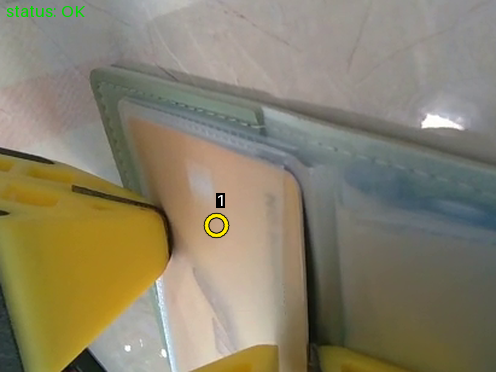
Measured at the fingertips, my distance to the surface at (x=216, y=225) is 0.033 metres.
